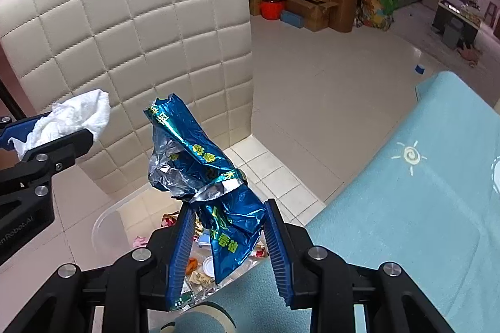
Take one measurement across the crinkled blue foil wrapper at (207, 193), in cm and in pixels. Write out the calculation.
True size ≈ 8.5 cm
Edges: (149, 106), (248, 255)
Apparent size = √((248 − 149)² + (255 − 106)²) = 179 px
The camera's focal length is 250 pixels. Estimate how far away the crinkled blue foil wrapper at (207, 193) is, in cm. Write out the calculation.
Distance from the camera = focal length × true size / apparent size = 250 × 8.5 / 179 = 11.9 cm
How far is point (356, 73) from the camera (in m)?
1.516
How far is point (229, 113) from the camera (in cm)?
54.1
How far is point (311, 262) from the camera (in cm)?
7.0
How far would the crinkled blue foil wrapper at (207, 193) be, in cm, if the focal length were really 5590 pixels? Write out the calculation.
Distance from the camera = focal length × true size / apparent size = 5590 × 8.5 / 179 = 265.4 cm
